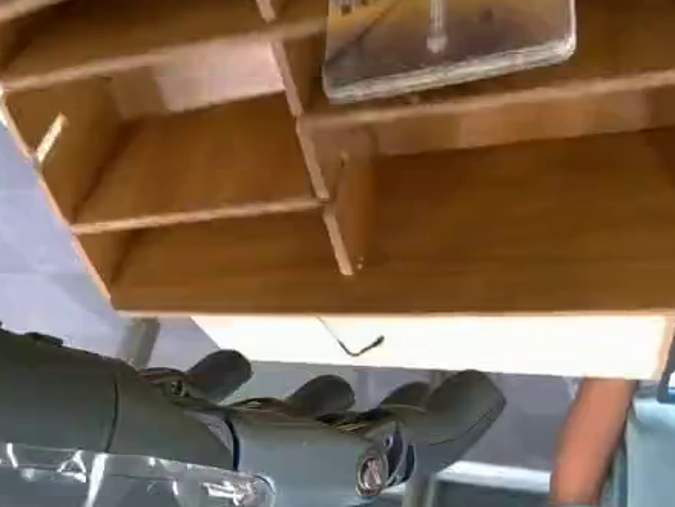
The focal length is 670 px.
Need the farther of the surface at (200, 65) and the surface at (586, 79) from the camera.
the surface at (200, 65)
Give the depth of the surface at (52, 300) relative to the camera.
270.0 centimeters
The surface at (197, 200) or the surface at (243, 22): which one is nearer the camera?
the surface at (243, 22)
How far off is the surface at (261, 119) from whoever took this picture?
22.8 centimeters
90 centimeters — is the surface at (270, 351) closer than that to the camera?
yep
